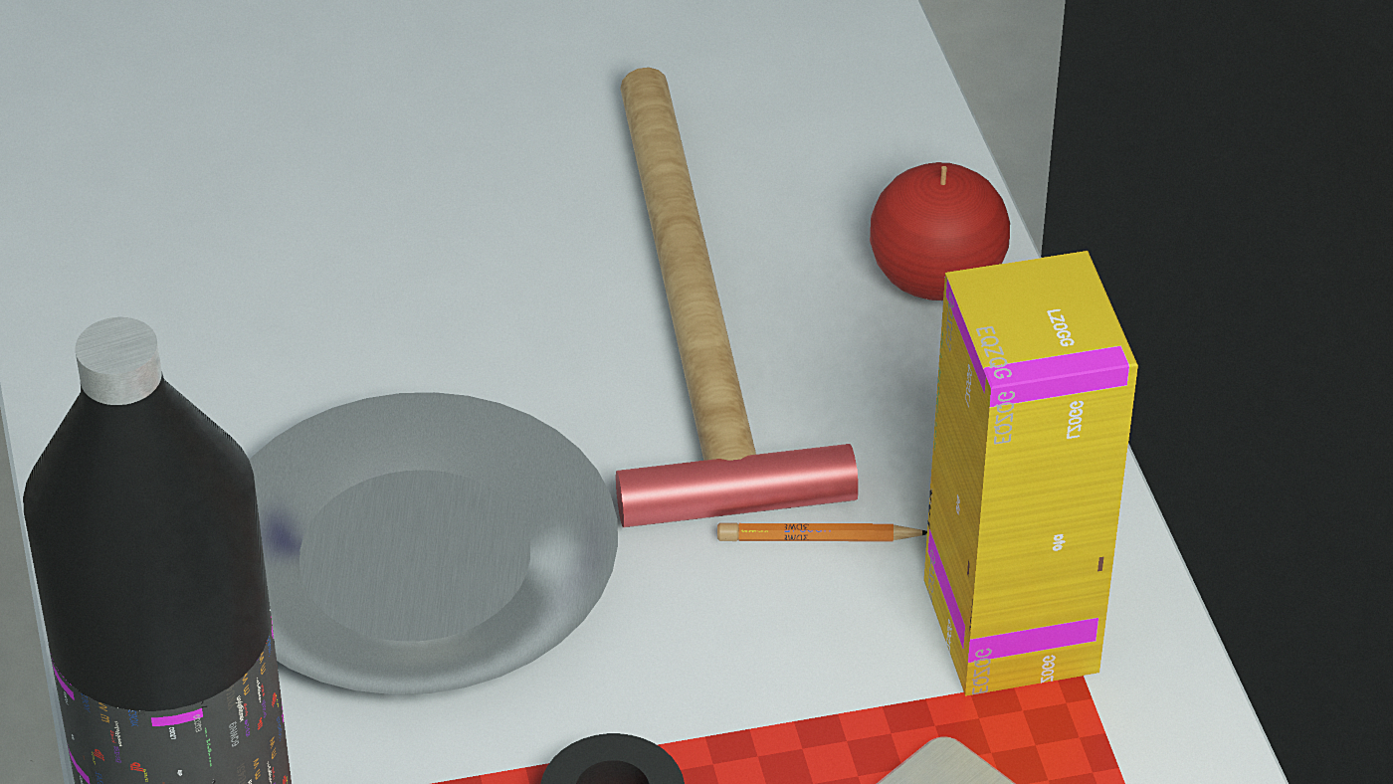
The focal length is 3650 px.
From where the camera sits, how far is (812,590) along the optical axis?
166.9 centimetres

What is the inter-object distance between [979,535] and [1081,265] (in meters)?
0.122

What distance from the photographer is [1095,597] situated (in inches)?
62.77

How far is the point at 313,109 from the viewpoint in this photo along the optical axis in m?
1.904

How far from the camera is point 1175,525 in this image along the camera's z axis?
7.632 feet

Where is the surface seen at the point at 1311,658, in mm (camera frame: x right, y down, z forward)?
(356, 154, 2113)

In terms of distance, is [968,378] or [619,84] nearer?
[968,378]

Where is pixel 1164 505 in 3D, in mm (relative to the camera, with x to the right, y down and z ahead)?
(300, 73, 2342)

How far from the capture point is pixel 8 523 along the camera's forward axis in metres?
2.864

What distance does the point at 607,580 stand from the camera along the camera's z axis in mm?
1653

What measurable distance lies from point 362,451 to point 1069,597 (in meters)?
0.349

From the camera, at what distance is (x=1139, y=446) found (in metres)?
2.372

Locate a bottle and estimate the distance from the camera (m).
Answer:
(153, 580), 1.363 m

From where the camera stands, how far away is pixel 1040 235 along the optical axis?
3.101 m

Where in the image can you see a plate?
(428, 541)

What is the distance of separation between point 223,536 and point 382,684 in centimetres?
25.2

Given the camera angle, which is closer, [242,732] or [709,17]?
[242,732]

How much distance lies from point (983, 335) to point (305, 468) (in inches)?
14.46

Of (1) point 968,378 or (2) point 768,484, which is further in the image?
(2) point 768,484
